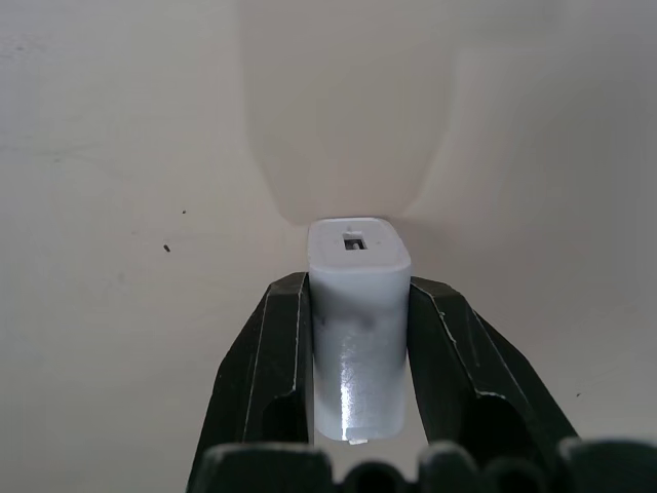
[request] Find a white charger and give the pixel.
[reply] (360, 328)
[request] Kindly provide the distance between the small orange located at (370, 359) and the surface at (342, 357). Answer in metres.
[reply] No small orange in view, so I can't say.
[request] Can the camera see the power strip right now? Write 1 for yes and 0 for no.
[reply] 0
